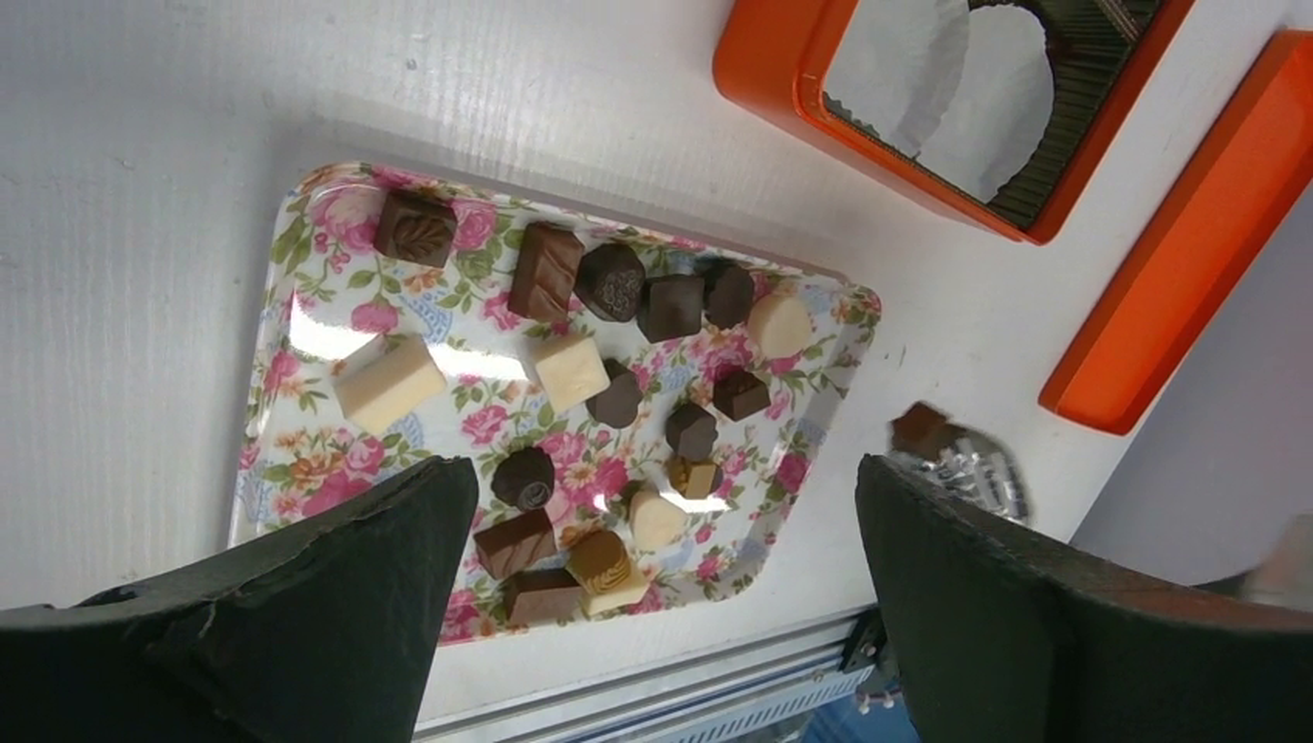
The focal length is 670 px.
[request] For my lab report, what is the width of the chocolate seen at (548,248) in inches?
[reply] 0.9
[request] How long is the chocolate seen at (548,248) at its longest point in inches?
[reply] 1.4
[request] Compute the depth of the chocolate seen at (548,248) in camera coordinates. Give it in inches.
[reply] 9.9
